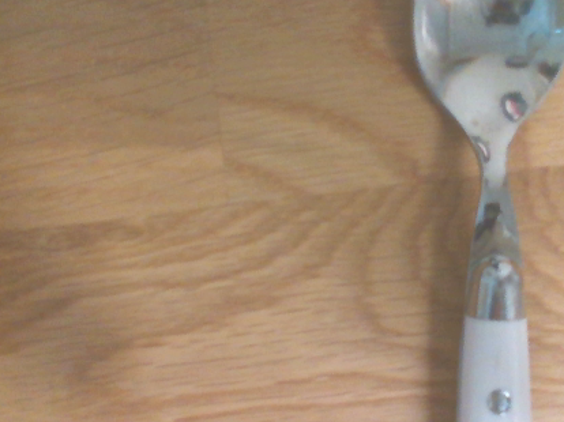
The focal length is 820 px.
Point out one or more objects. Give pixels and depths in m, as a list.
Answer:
- spoon [495, 165]: 0.178 m

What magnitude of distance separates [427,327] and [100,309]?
0.240 feet

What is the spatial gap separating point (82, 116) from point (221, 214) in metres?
0.04

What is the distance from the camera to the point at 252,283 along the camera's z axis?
0.607 feet

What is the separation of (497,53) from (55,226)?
0.10 metres

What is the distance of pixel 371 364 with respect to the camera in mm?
186

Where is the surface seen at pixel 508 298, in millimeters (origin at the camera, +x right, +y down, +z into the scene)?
(48, 18, 176)

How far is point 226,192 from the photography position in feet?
0.60

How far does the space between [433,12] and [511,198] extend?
43mm

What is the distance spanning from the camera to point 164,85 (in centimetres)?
18.3

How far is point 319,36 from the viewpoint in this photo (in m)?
0.18

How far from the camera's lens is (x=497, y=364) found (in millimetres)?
176

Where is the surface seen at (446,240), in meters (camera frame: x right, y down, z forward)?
(0.037, 0.007, 0.185)

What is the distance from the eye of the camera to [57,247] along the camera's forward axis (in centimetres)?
18.4

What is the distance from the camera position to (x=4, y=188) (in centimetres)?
18.3
